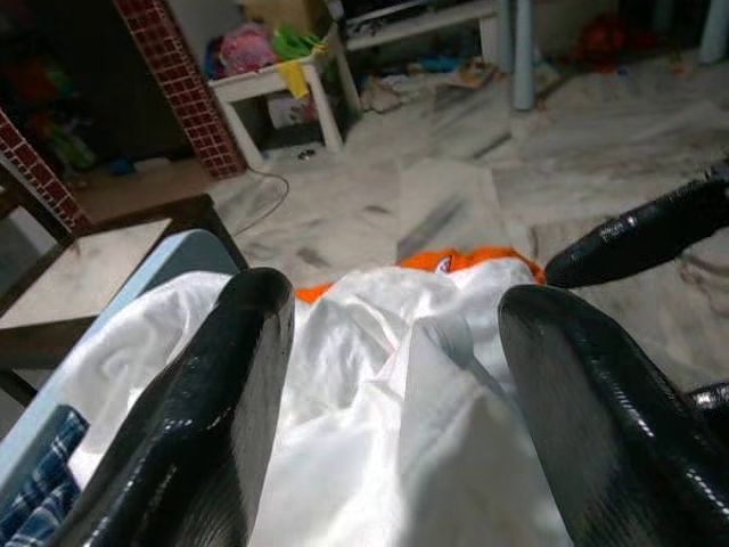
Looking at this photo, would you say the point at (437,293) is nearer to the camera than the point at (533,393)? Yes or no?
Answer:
no
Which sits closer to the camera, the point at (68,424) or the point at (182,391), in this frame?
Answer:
the point at (182,391)
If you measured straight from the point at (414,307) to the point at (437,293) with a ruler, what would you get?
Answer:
0.021 m
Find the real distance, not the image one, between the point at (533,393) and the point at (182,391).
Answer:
0.063 m
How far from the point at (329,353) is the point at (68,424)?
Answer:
0.185 m
